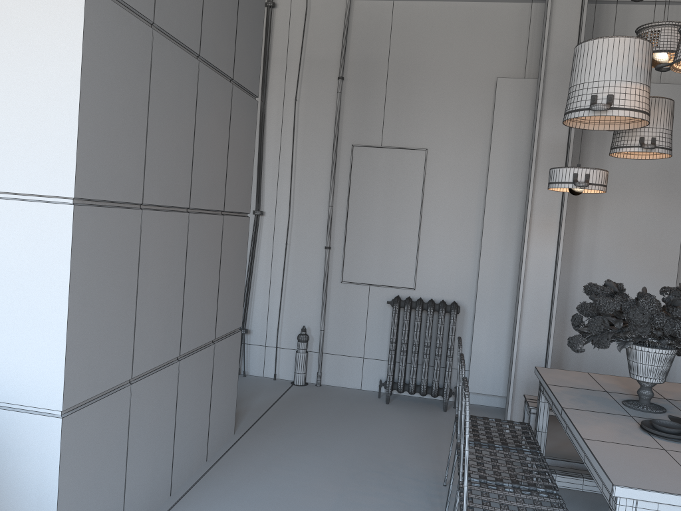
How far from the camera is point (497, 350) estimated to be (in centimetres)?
534

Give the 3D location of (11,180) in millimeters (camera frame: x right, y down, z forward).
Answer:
(-1261, -287, 2261)

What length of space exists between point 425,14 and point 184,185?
3.42m

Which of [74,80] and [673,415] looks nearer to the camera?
[74,80]

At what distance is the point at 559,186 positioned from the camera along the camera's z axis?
11.0ft

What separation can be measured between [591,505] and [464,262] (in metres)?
2.43

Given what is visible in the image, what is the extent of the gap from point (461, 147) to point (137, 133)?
3542mm

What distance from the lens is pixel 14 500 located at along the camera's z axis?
7.60 ft

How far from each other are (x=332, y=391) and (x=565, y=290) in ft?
7.61

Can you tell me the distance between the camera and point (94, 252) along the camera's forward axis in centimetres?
238

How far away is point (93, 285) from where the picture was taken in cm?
239

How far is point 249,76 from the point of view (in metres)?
3.96

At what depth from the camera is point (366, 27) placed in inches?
220

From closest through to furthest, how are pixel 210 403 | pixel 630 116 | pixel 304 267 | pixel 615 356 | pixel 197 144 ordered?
pixel 630 116 < pixel 197 144 < pixel 210 403 < pixel 615 356 < pixel 304 267

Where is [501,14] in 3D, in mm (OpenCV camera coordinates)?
(1470, -2198, 5377)

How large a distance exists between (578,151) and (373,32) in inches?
85.7

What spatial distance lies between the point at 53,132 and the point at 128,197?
1.49 ft

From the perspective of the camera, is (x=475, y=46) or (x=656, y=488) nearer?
(x=656, y=488)

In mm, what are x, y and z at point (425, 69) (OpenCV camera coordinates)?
(793, -1739, 5518)

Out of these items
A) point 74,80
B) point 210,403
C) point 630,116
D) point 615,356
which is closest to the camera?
point 74,80

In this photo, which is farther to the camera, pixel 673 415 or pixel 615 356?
pixel 615 356

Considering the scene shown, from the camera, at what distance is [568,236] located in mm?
5194

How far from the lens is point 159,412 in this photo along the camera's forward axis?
3.08 meters
